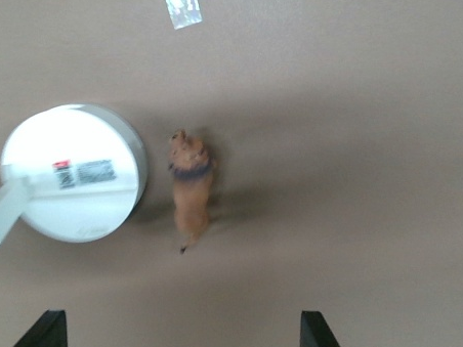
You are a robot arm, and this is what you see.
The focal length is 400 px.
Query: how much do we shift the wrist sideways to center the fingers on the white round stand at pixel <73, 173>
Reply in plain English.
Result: That's 10.8 centimeters to the left.
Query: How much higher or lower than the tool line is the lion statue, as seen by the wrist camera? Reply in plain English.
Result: Jog 3.5 centimeters up.
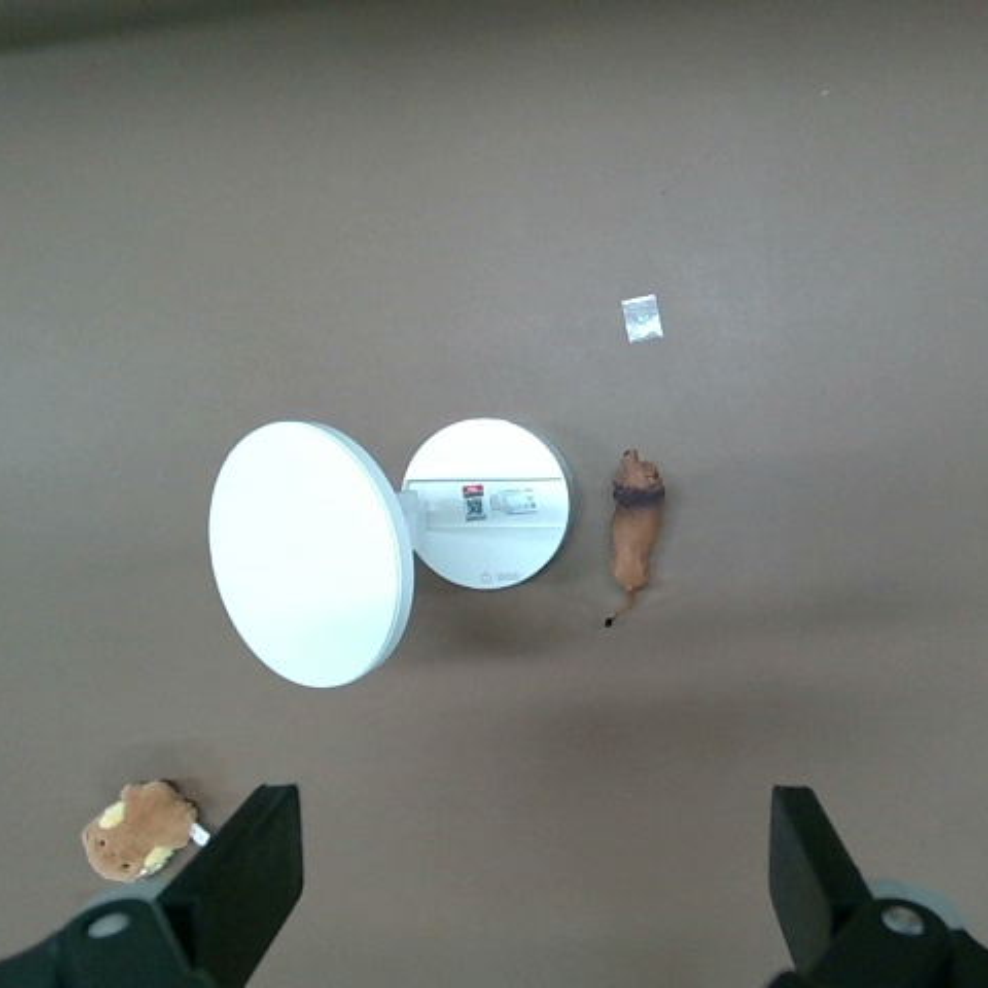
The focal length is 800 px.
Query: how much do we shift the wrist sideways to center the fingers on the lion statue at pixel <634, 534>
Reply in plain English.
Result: That's 3.9 centimeters to the right.
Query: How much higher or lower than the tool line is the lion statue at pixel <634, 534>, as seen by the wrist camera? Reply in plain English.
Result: Jog 1.1 centimeters up.
